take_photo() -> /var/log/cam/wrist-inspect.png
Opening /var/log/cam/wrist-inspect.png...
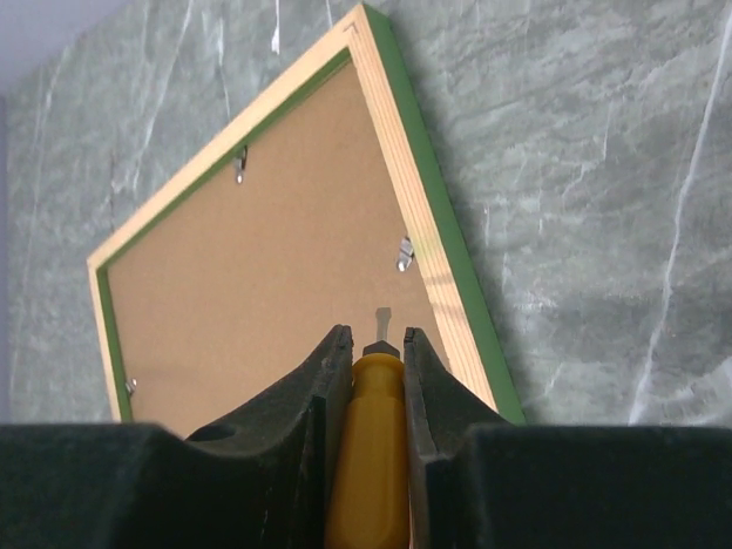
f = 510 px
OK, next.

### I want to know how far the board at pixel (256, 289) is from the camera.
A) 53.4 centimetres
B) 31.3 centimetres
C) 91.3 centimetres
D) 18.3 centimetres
B

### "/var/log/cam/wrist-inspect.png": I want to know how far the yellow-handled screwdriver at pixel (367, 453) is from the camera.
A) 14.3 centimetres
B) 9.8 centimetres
B

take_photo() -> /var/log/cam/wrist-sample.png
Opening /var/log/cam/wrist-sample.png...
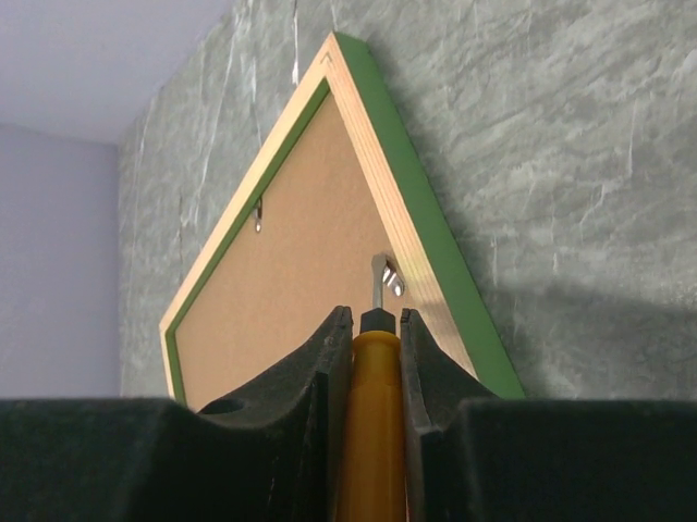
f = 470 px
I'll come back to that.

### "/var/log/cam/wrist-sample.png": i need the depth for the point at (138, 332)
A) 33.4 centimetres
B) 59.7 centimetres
B

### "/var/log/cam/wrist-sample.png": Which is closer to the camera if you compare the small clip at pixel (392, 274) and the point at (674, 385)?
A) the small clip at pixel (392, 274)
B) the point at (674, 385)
B

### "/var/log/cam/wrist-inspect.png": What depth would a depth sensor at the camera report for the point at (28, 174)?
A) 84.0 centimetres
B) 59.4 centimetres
B

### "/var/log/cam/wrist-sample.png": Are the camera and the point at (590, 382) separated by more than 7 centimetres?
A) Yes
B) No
A

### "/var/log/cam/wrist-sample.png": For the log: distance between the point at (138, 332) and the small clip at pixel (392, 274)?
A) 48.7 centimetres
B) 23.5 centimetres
A

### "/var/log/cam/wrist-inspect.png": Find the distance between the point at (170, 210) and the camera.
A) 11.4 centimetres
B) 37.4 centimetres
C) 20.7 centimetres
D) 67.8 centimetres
B

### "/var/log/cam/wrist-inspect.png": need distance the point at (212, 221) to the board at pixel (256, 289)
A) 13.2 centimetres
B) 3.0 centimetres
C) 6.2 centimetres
C

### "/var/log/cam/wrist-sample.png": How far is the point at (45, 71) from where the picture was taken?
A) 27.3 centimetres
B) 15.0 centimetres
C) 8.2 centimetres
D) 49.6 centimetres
D

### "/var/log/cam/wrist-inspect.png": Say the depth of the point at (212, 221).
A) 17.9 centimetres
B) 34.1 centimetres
B

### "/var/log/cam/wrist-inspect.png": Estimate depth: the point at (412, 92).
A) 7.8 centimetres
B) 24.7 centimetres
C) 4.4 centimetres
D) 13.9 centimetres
B

